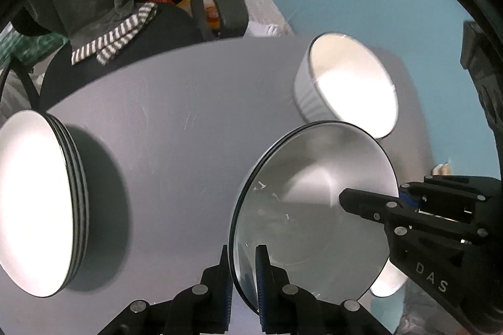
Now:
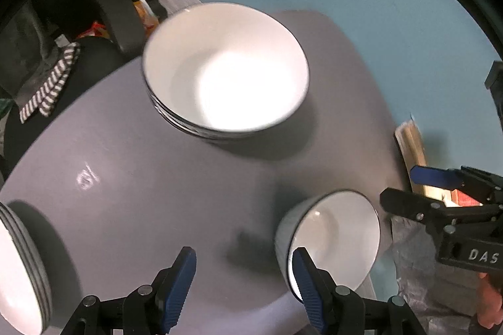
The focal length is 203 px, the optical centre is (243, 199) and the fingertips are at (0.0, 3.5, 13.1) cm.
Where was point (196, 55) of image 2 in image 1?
[318, 68]
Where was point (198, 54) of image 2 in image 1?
[318, 67]
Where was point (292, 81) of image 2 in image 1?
[383, 110]
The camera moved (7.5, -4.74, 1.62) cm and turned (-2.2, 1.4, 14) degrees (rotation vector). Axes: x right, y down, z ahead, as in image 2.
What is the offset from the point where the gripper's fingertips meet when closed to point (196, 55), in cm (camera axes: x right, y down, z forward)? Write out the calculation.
Same point in image 1: (318, 68)
Lens distortion: too large to triangulate
Depth ~ 13.5 cm
Right of the camera ~ -3.9 cm
Down from the camera ~ -12.0 cm
Offset = (right, down, depth) - fingertips = (-3.9, -12.0, 13.5) - (0.0, 3.5, 13.1) = (-3.9, -15.5, 0.4) cm
Between the fingers? no
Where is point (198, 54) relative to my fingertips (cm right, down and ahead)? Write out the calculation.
Same point in image 1: (318, 67)
Lens distortion: too large to triangulate
Depth ~ 13.6 cm
Right of the camera ~ -3.8 cm
Down from the camera ~ -12.2 cm
Offset = (right, down, depth) - fingertips = (-3.8, -12.2, 13.6) - (0.0, 3.5, 13.1) = (-3.8, -15.7, 0.5) cm
Between the fingers? no
